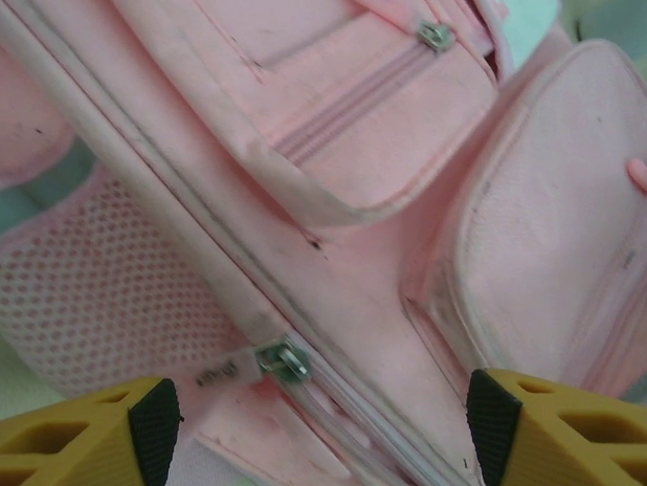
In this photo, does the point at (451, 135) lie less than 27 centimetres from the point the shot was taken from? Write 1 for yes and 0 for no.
1
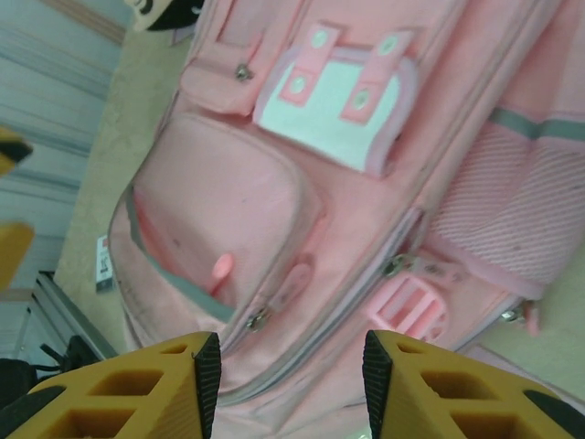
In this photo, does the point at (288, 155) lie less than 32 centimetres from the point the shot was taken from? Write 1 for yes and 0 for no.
1
